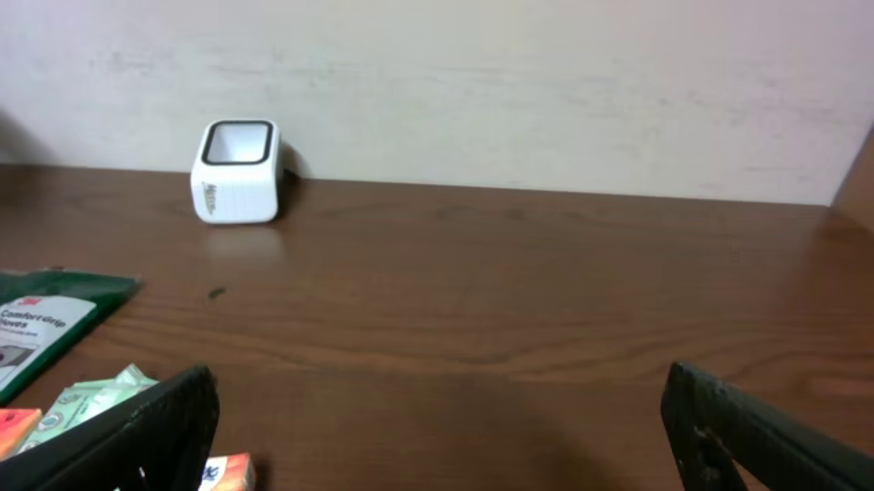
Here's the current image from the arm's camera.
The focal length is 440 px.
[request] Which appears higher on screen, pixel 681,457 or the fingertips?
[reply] the fingertips
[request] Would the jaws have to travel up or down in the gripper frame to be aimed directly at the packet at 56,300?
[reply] down
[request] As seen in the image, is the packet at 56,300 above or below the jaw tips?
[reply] above
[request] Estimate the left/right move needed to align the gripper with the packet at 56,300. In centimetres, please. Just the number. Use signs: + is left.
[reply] 30
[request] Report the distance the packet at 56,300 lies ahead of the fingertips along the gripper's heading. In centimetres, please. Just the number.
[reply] 22
